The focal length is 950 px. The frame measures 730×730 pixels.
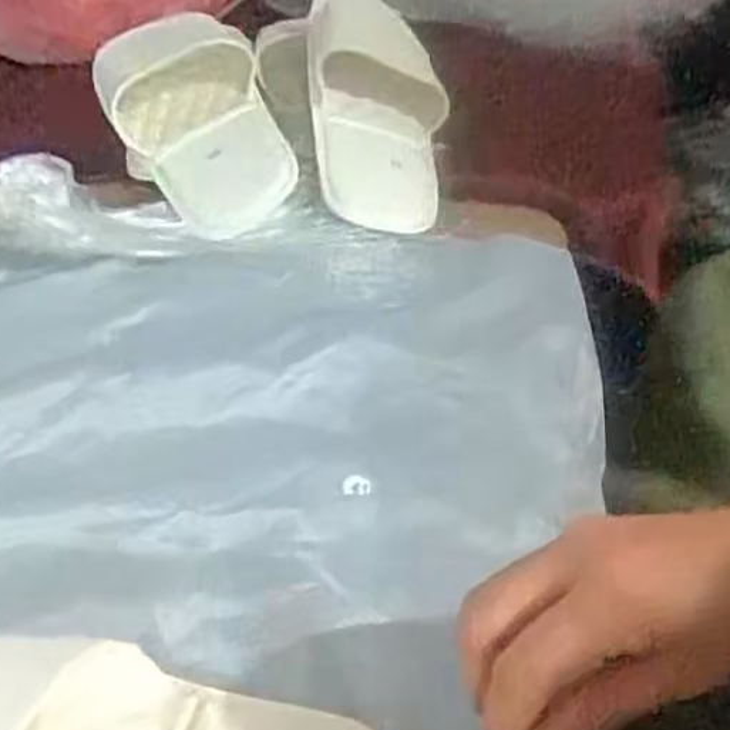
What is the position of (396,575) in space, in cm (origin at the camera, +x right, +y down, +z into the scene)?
(1.6, 10.4, 46.7)

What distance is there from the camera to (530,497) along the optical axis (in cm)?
51.0

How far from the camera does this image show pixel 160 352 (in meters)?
0.600

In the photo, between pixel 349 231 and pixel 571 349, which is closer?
pixel 571 349

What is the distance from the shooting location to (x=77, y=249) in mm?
654

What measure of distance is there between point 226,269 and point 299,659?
304mm

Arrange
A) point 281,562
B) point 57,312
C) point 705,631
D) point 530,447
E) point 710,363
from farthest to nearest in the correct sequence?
point 710,363 → point 57,312 → point 530,447 → point 281,562 → point 705,631

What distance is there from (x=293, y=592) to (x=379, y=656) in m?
0.055

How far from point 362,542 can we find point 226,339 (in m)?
0.182

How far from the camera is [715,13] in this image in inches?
33.42

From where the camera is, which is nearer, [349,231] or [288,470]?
[288,470]

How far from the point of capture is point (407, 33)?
0.817 meters

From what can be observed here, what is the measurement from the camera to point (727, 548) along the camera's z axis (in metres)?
0.298

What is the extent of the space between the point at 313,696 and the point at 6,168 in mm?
398

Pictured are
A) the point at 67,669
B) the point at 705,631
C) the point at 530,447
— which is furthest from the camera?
the point at 530,447

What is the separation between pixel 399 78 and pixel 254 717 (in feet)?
1.711

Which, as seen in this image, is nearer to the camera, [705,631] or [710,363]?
[705,631]

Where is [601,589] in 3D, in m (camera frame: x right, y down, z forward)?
(0.075, 0.072, 0.294)

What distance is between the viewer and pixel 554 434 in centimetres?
55.2

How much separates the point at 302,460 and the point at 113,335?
0.165m

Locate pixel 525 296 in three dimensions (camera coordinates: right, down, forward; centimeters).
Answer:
(10.7, -4.5, 61.9)

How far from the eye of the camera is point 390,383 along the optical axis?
0.567 meters

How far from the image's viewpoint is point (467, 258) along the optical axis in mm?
650
